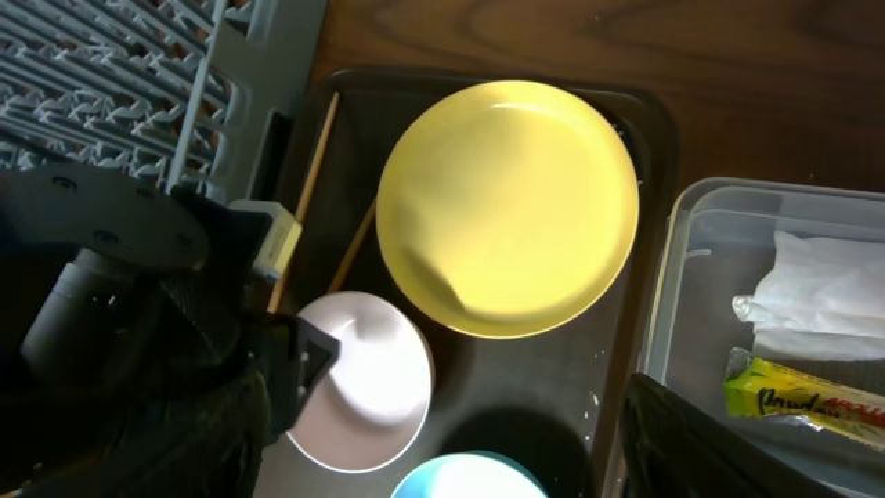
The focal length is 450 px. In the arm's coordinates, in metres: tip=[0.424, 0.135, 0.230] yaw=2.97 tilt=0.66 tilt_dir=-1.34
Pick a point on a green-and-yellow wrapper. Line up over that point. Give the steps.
Green-and-yellow wrapper: at (802, 394)
Spot straight below the gripper: (536, 351)
Offset right in the picture ~ 0.150 m
Offset up in the picture ~ -0.020 m
Picture right, in the arm's axes = (cos(yaw), sin(yaw)) = (cos(2.97), sin(2.97)) = (-0.985, 0.171)
Picture up, in the arm's axes = (-sin(yaw), cos(yaw)) = (-0.171, -0.985)
Move = offset right * picture right + offset up * picture up = 0.150 * (-0.985, 0.171) + (-0.020) * (-0.171, -0.985) = (-0.144, 0.045) m
New position = tip + move = (0.424, 0.135) + (-0.144, 0.045) = (0.280, 0.180) m
Distance to move = sqrt((-0.144)**2 + 0.045**2) = 0.151 m
Lined up before the move (within 0.02 m)? 0.151 >= 0.02, so no
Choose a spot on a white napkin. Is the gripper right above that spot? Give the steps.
White napkin: at (816, 296)
Spot straight below the gripper: (536, 351)
Offset right in the picture ~ 0.157 m
Offset up in the picture ~ 0.035 m
Picture right, in the arm's axes = (cos(yaw), sin(yaw)) = (cos(2.97), sin(2.97)) = (-0.985, 0.171)
Picture up, in the arm's axes = (-sin(yaw), cos(yaw)) = (-0.171, -0.985)
Move = offset right * picture right + offset up * picture up = 0.157 * (-0.985, 0.171) + 0.035 * (-0.171, -0.985) = (-0.161, -0.008) m
New position = tip + move = (0.424, 0.135) + (-0.161, -0.008) = (0.263, 0.127) m
Distance to move = sqrt((-0.161)**2 + (-0.008)**2) = 0.161 m
Lined up (within 0.02 m)? 0.161 >= 0.02, so no
